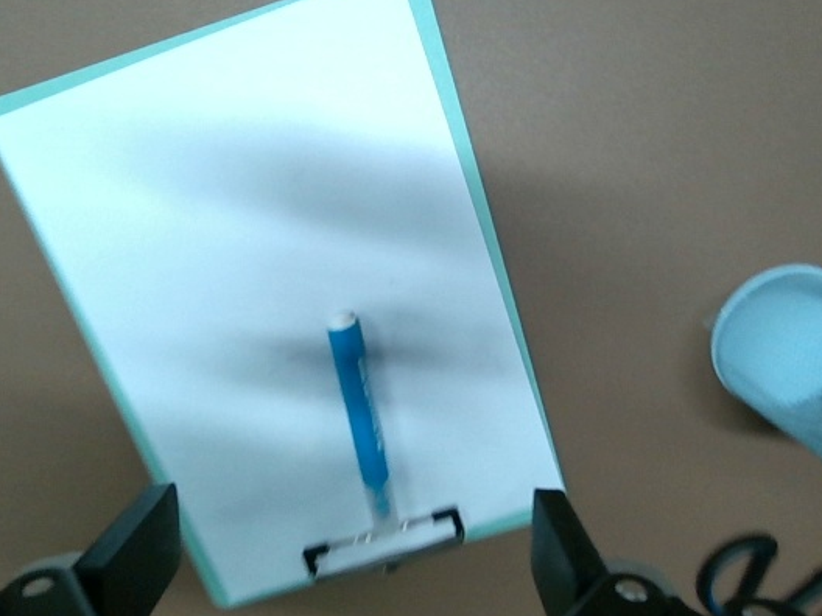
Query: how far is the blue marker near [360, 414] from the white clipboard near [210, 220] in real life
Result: 0.127 m
